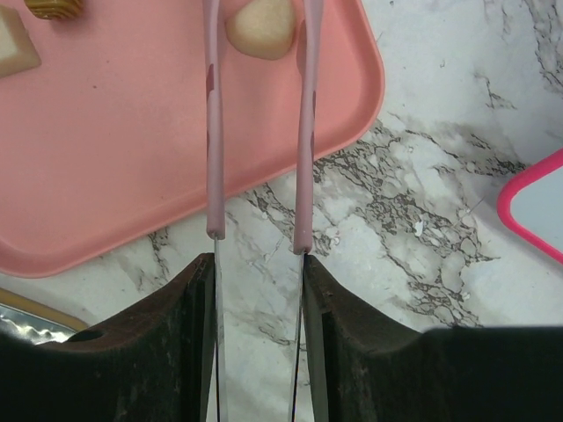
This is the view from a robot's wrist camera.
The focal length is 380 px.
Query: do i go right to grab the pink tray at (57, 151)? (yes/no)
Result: no
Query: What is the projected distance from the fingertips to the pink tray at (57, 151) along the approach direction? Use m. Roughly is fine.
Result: 0.06
